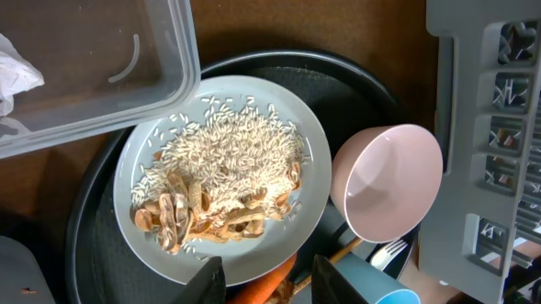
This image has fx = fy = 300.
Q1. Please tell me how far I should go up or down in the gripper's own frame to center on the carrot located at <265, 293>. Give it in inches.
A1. You'd move 6.7in down.

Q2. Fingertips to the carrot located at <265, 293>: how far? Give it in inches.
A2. Looks like 8.6in.

